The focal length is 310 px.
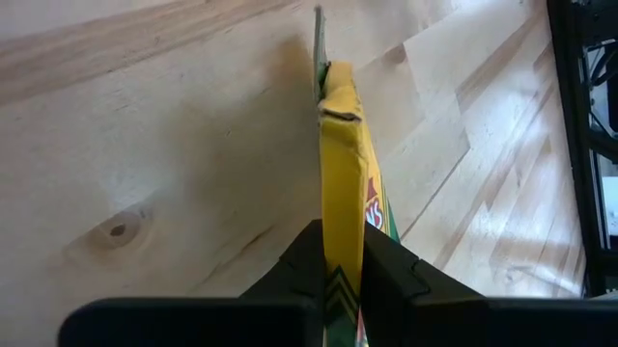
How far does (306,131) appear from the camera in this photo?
0.120 m

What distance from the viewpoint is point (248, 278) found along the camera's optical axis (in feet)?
0.341

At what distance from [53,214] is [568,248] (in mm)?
541

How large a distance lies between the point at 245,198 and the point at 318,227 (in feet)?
0.085

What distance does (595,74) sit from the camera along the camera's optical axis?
38.5 centimetres

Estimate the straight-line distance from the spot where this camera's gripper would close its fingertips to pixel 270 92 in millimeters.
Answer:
54

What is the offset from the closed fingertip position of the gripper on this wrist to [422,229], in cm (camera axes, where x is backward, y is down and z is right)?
(-6.6, 1.1, 5.2)

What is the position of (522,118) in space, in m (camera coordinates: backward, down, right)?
(-0.297, -0.056, 0.202)

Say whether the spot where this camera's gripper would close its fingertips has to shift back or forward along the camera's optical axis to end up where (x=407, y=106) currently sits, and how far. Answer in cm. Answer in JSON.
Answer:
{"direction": "forward", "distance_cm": 5.7}

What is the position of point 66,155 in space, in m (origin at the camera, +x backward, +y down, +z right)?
(-0.072, -0.005, -0.058)

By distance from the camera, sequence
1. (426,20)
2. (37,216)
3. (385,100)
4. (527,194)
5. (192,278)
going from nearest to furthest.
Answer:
(37,216) → (192,278) → (385,100) → (426,20) → (527,194)

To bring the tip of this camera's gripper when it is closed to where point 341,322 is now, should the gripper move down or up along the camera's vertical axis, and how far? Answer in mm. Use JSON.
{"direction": "down", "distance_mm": 17}

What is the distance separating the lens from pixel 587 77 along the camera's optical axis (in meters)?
0.387

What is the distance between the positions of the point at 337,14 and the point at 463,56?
0.123 metres

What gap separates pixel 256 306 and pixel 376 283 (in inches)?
1.88

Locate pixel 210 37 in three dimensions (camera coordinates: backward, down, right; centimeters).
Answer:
(-9.5, -4.3, -3.1)

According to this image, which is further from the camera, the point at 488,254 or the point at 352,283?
the point at 488,254

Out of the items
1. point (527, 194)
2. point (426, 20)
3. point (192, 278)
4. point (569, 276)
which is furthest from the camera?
point (569, 276)

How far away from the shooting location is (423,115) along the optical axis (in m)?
0.177

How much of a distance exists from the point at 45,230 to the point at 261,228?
0.057 metres

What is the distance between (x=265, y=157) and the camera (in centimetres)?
10.8

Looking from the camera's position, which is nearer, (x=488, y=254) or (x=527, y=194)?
(x=488, y=254)

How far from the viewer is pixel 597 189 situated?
449 millimetres

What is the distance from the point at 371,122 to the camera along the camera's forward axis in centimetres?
14.7

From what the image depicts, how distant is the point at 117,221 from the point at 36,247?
1.6 centimetres

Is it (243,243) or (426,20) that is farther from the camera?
(426,20)

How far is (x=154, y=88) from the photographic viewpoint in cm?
8.5
